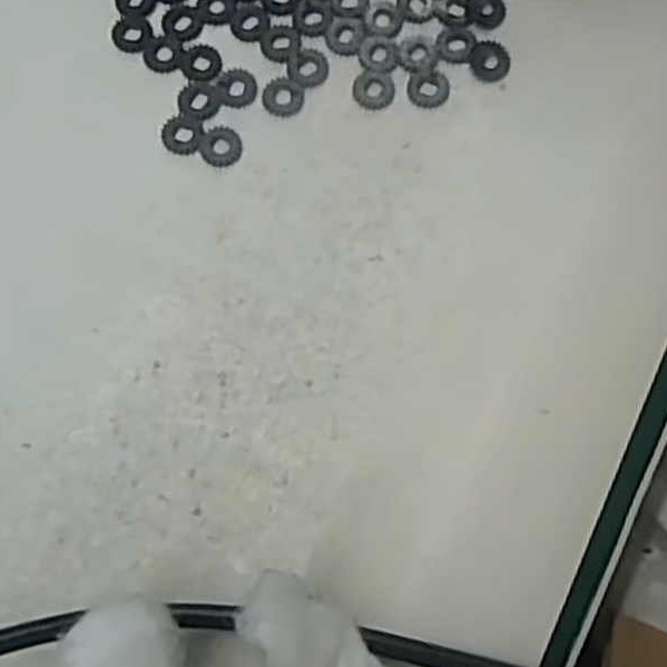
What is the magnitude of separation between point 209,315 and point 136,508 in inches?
1.86

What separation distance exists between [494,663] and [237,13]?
0.556ft

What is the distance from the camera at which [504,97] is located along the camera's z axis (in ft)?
0.73

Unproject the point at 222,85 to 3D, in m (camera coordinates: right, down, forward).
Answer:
(-0.029, -0.064, 0.224)

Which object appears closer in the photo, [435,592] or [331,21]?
[435,592]

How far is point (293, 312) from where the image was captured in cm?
21.1

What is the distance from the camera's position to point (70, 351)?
21.0 centimetres

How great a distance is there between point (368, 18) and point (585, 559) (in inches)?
5.66

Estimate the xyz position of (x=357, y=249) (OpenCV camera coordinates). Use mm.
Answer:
(6, -20, 214)

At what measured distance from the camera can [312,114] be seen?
8.78 inches

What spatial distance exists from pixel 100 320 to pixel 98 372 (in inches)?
0.50

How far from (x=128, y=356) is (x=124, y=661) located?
71 mm

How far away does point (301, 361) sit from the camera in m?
0.21

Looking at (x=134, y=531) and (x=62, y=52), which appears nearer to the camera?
(x=134, y=531)

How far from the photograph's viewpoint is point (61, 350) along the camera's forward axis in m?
0.21

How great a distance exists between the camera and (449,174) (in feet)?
0.72

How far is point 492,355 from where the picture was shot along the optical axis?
0.21 meters

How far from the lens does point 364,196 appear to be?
21.7cm

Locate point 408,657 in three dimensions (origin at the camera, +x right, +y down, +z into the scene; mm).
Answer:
(16, 68, 189)

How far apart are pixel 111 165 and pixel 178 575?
100 mm
